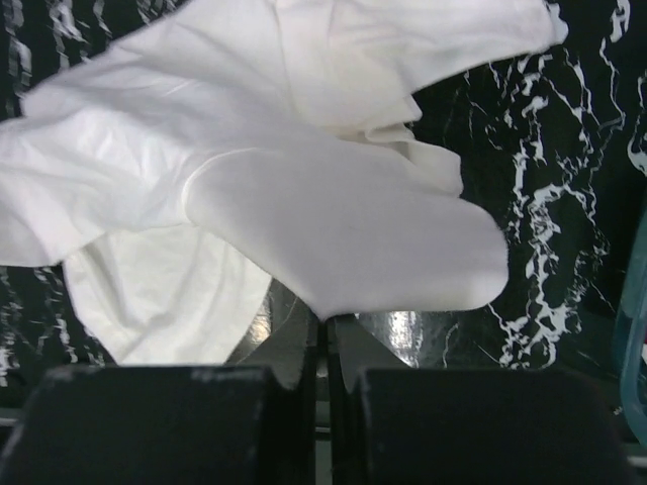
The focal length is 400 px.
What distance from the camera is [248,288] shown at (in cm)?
39.9

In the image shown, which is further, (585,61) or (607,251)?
(607,251)

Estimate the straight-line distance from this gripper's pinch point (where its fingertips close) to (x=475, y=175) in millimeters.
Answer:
258

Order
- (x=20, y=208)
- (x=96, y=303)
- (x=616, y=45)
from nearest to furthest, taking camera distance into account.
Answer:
(x=616, y=45), (x=20, y=208), (x=96, y=303)

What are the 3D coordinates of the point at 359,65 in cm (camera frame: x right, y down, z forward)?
(2.8, -16.1, 34.9)

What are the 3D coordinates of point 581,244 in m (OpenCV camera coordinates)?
(0.227, -0.003, 0.350)

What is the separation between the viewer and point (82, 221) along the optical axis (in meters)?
0.378

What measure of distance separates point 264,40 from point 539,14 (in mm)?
233

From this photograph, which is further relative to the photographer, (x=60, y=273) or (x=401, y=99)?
(x=60, y=273)

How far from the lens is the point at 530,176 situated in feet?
1.137

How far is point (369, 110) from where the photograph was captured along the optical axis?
0.355 m

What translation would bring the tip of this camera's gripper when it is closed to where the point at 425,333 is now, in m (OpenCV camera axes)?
(0.096, 0.065, 0.234)

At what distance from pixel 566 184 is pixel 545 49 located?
0.116 meters

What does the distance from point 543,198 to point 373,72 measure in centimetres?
18.7

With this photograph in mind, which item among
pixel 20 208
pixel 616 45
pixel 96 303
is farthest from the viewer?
pixel 96 303

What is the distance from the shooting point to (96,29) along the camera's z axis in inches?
14.91

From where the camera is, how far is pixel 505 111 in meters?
0.341

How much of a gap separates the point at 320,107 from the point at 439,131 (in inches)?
4.25

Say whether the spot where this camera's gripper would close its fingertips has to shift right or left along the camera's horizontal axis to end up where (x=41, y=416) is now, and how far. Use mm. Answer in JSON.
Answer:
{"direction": "left", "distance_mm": 21}

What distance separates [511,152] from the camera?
345 mm

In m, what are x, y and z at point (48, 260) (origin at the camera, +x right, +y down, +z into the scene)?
(-0.277, 0.013, 0.388)

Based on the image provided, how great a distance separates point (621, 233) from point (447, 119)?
0.183m

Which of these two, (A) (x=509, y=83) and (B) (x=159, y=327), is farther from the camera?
(B) (x=159, y=327)

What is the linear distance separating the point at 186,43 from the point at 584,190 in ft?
1.236

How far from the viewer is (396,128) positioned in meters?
0.359

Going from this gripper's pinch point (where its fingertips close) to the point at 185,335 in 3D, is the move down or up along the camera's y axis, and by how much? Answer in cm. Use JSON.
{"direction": "down", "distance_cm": 7.5}

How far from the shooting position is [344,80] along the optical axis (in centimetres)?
35.3
